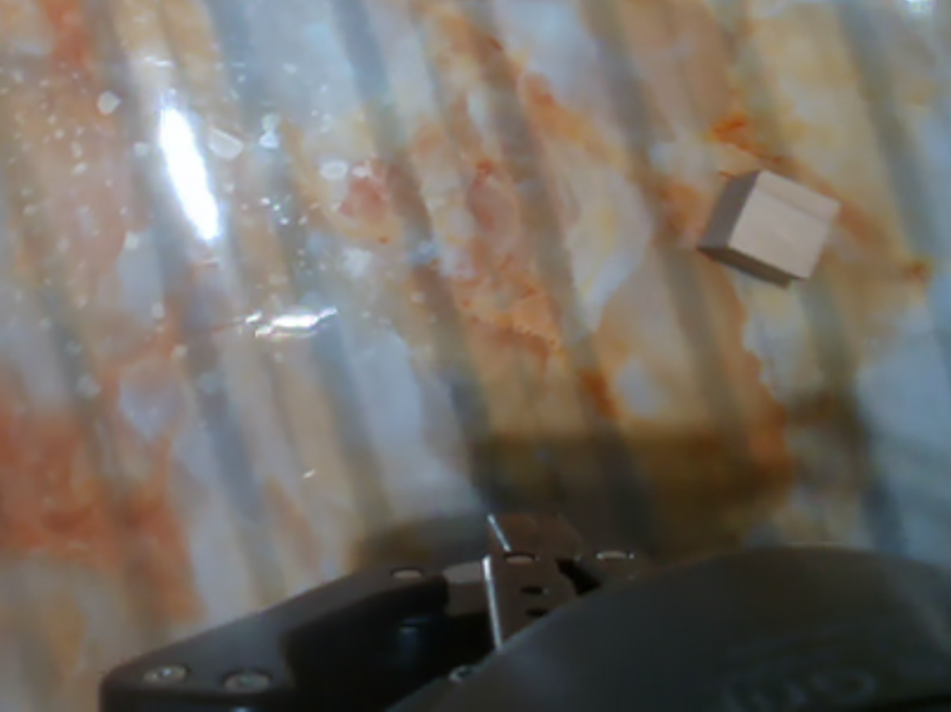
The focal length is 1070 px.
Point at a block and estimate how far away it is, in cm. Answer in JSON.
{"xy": [772, 216], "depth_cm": 36.9}
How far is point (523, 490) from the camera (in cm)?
39.8
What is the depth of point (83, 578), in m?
0.395
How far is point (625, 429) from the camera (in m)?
0.399
